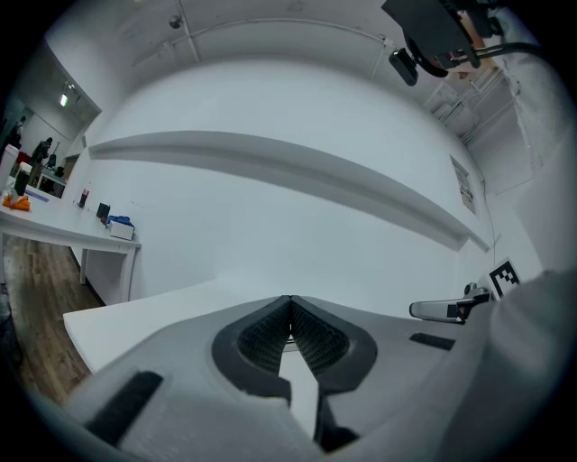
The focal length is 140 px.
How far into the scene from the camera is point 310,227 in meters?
0.68

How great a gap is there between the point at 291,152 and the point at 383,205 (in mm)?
626

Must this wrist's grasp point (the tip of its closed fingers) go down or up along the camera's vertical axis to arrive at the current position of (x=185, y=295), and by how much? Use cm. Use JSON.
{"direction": "down", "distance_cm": 14.3}

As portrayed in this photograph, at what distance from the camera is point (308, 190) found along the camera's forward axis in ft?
2.35

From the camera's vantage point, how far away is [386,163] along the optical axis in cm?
58.5

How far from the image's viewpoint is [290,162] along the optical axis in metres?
0.73

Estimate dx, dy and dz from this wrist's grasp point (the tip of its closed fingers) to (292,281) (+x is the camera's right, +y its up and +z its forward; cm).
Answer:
(1.0, -19.3, 51.1)

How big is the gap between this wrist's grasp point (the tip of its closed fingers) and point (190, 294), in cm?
41.8

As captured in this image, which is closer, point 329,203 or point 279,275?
point 279,275

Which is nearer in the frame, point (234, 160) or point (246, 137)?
point (246, 137)

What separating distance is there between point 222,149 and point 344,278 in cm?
102.3

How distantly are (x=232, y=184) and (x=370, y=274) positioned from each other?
35.36 inches

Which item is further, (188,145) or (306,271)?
(188,145)

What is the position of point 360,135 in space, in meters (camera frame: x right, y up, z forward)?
(0.384, 0.509, 0.597)

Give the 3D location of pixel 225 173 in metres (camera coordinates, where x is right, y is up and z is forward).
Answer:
(-0.360, 0.324, 0.707)

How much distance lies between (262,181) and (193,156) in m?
0.53

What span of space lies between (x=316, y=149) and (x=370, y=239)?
1.800 ft

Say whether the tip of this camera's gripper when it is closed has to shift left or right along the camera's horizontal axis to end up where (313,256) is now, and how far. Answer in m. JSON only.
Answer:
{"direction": "right", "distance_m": 0.112}

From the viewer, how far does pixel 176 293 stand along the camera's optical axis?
0.31 metres

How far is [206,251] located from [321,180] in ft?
2.37

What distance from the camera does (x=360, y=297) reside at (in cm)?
62.6

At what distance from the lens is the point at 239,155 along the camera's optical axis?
733 mm

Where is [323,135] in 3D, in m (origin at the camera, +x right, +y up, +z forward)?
(0.172, 0.471, 0.589)

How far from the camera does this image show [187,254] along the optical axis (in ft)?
2.00

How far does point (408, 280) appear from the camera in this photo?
658 millimetres
